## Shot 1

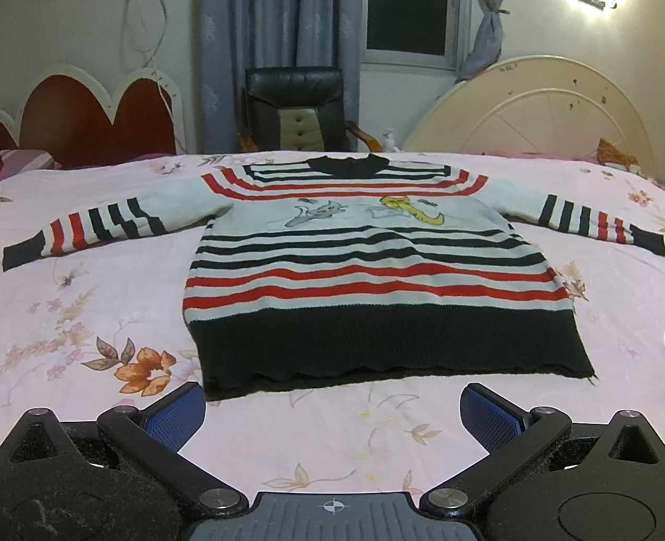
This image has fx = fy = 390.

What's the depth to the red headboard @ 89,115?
about 159.2 centimetres
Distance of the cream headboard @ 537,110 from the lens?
about 184.2 centimetres
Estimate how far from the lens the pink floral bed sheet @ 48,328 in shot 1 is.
about 32.0 centimetres
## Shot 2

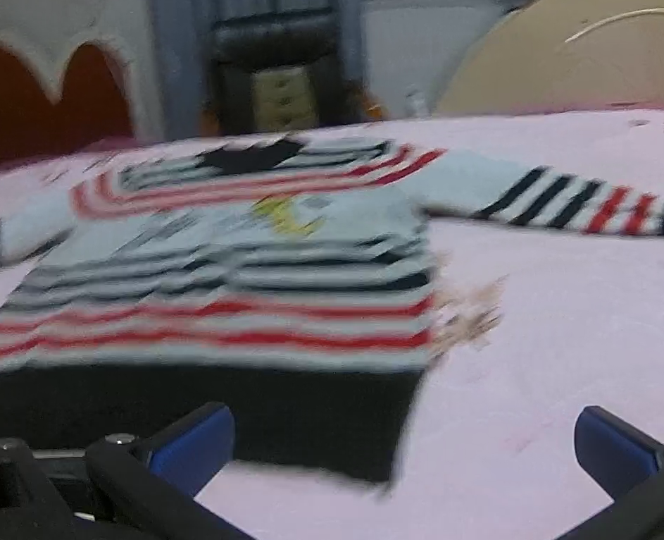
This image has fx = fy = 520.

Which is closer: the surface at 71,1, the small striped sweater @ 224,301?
the small striped sweater @ 224,301
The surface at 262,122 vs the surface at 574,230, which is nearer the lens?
the surface at 574,230
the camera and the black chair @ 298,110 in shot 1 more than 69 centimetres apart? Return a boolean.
true
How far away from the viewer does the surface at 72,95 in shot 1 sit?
about 151.7 centimetres
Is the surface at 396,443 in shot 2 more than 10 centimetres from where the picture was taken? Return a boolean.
true
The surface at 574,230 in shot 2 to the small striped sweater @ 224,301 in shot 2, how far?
about 33.3 centimetres
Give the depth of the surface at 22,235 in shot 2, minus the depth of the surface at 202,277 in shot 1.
19.0 centimetres
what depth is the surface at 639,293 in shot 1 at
about 39.6 centimetres
